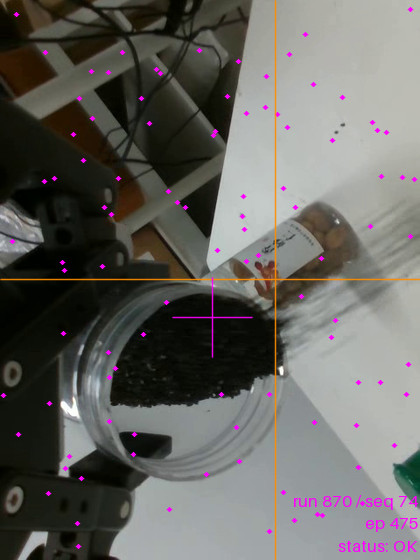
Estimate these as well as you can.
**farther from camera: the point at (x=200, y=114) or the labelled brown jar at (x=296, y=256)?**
The point at (x=200, y=114).

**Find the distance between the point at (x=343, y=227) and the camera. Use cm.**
Approximately 42.1 cm.

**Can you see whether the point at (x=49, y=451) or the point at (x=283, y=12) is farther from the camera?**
The point at (x=283, y=12) is deeper.

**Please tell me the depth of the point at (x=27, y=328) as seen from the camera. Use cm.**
It's roughly 9.7 cm from the lens.

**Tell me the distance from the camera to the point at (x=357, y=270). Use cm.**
Depth: 45.3 cm.

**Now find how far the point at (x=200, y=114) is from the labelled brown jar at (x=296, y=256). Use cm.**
Roughly 98.1 cm in a straight line.

